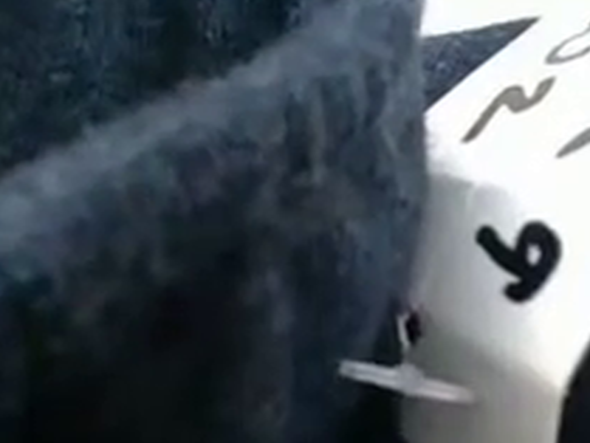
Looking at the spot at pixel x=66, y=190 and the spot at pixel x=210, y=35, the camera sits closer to the spot at pixel x=66, y=190.
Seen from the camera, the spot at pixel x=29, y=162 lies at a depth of 9.4 cm.
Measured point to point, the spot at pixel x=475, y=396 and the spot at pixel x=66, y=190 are 3.9 cm apart.
